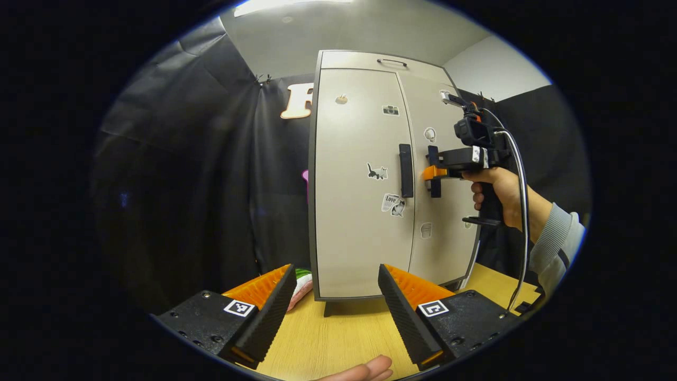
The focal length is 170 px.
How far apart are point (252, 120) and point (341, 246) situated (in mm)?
885

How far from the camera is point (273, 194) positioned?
2.659ft

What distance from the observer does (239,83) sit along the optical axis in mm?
588

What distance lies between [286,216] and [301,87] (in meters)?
0.833

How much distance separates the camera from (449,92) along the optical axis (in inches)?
15.73

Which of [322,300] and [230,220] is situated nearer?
[322,300]

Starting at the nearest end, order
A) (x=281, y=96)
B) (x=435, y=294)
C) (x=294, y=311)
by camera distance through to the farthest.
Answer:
(x=435, y=294) < (x=294, y=311) < (x=281, y=96)

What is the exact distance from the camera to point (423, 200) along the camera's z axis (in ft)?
1.301

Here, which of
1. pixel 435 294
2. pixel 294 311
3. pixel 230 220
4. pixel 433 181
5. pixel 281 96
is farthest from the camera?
pixel 281 96

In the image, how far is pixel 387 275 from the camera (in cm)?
11.9

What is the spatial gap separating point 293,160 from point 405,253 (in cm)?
67.9

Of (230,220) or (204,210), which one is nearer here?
(204,210)

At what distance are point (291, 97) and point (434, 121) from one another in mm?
771

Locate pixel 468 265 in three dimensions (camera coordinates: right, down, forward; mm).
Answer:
(453, 286, 401)

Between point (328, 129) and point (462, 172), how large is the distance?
32.4 cm

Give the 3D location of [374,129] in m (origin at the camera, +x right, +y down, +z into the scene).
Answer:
(0.093, -0.186, 0.400)

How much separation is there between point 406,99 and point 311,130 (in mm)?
303

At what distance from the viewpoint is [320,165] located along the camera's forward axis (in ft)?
1.309

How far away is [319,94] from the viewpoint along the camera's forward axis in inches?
15.88

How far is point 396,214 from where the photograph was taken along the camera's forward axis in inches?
15.63

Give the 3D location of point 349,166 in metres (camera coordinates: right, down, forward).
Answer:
(0.028, -0.073, 0.399)

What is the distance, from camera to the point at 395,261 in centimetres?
39.9

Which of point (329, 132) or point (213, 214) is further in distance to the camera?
point (213, 214)
